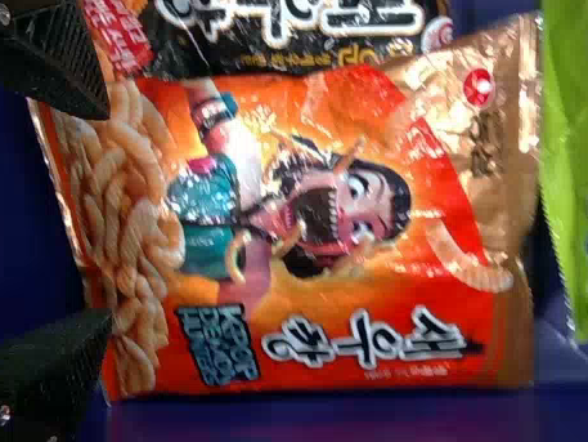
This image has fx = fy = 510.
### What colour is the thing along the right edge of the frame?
It's bright green.

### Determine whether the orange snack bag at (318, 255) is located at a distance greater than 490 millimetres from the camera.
no

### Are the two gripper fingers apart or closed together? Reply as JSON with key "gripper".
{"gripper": "apart"}

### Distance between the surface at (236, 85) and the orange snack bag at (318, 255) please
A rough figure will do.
80 millimetres

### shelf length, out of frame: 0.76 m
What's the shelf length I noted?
The shelf length is 0.76 m.

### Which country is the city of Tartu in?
Tartu is in Estonia.

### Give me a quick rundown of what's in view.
A snack bag with a shouting cartoon character and Korean lettering fills most of the view, with curved snack pieces pictured at its left end. Part of another bag shows along the top and something else sits at the right edge. Two dark gripper fingers come in from the left.

